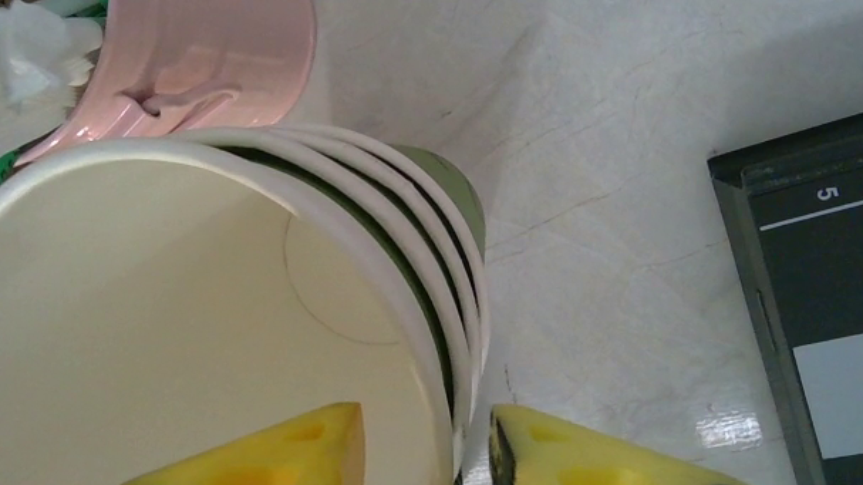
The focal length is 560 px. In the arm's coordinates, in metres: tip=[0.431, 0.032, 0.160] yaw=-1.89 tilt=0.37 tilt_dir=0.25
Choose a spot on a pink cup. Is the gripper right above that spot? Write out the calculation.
Pink cup: pixel (211, 6)
Going straight down, the gripper lands at: (495, 253)
Offset right in the picture ≈ -0.076 m
Offset up in the picture ≈ 0.087 m
Picture right, in the arm's axes = (cos(yaw), sin(yaw)) = (cos(-1.89), sin(-1.89)) = (-0.314, -0.949)
Picture up, in the arm's axes = (-sin(yaw), cos(yaw)) = (0.949, -0.314)
Move = offset right * picture right + offset up * picture up = -0.076 * (-0.314, -0.949) + 0.087 * (0.949, -0.314) = (0.106, 0.045) m
Goal = tip + move = (0.431, 0.032) + (0.106, 0.045) = (0.537, 0.077) m
Distance to move = sqrt(0.106^2 + 0.045^2) = 0.115 m
Lined up (within 0.02 m)? 0.115 >= 0.02, so no
